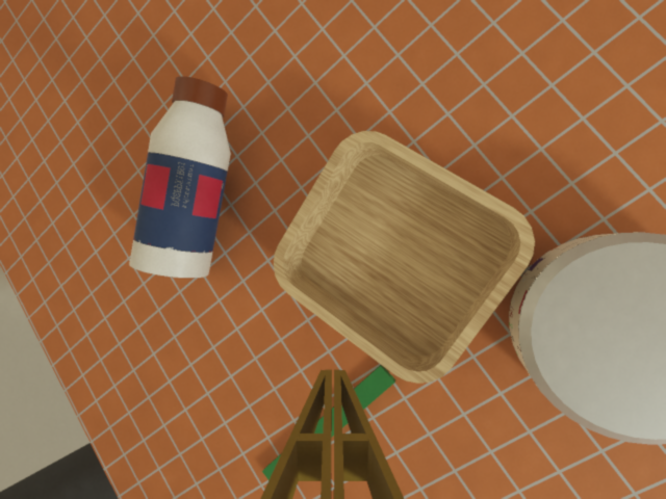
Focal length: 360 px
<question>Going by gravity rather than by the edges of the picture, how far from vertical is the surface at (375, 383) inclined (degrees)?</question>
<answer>90°</answer>
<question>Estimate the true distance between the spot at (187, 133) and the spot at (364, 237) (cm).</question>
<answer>11.3 cm</answer>
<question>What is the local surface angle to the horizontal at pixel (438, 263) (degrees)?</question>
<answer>0°</answer>
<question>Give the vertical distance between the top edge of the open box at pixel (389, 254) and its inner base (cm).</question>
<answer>2.6 cm</answer>
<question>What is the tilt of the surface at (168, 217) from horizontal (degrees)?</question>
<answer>25°</answer>
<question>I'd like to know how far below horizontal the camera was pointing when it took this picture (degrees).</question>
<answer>72°</answer>
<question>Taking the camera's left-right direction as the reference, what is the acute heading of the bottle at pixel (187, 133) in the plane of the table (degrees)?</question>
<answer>78°</answer>
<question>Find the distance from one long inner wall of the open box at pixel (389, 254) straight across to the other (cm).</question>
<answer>8.3 cm</answer>
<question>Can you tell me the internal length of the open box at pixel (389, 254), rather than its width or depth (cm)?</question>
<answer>9.4 cm</answer>
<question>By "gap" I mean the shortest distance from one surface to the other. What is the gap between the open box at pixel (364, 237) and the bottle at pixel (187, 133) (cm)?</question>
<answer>4.9 cm</answer>
